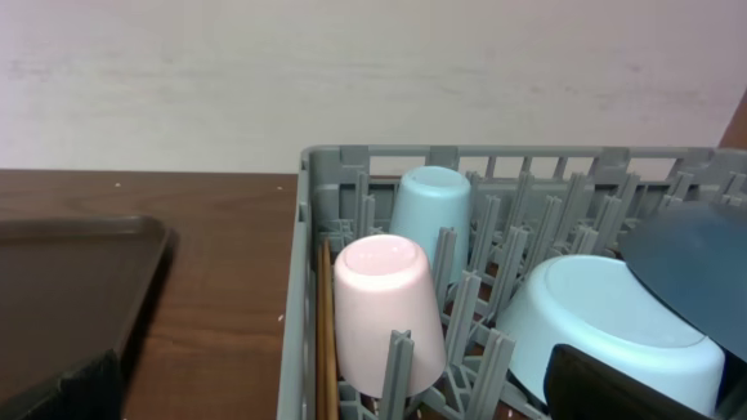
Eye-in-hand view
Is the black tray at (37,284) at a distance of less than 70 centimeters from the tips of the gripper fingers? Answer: yep
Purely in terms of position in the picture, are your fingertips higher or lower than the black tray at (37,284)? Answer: lower
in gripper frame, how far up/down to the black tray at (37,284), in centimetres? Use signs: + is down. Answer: 13.6
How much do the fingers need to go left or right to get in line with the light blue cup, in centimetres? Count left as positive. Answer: -7.6
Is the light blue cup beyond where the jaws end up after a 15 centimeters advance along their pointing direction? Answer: yep
